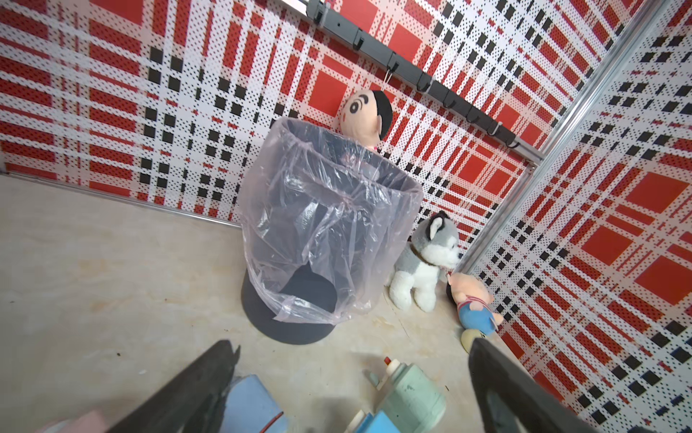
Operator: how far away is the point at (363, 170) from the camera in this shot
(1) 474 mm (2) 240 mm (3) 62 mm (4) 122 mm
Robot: 1
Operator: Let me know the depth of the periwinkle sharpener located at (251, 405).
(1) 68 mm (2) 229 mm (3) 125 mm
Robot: 2
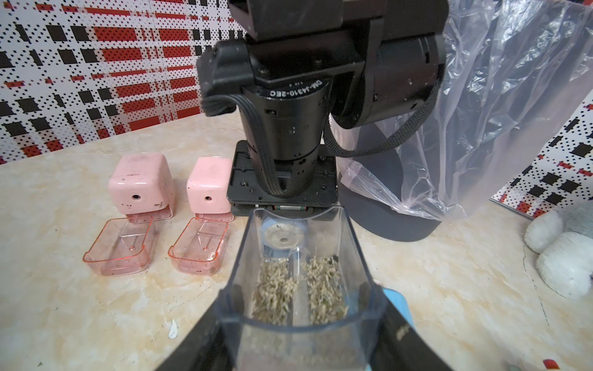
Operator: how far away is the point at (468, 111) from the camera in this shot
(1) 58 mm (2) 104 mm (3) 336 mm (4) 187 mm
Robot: 4
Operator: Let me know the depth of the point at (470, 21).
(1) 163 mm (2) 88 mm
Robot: 1
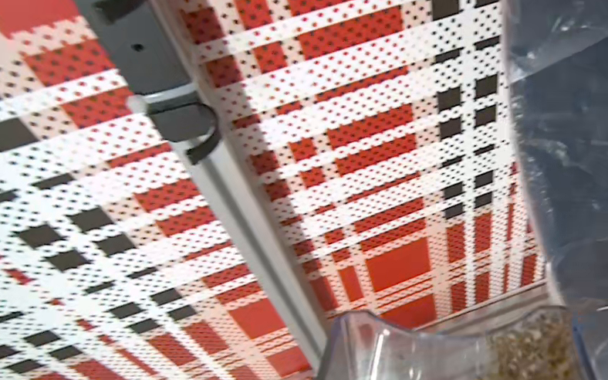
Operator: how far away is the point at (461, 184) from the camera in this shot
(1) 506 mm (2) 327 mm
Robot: 1
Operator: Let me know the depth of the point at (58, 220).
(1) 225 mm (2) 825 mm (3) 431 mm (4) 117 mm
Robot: 3
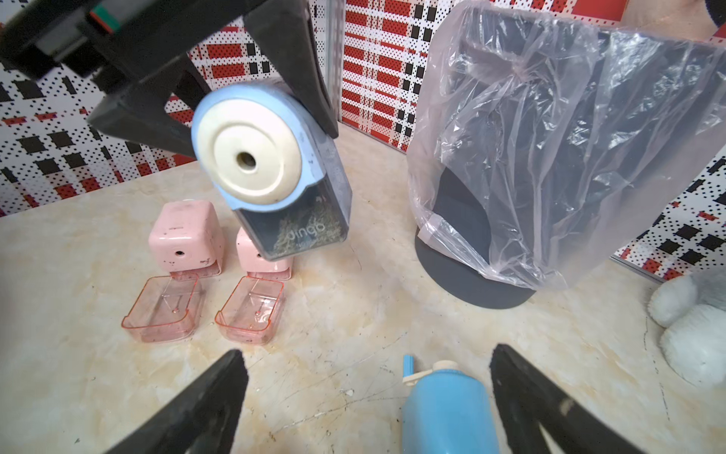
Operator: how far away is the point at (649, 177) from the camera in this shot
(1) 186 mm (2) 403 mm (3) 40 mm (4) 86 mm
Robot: 1
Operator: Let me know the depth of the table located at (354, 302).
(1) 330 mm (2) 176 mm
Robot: 1
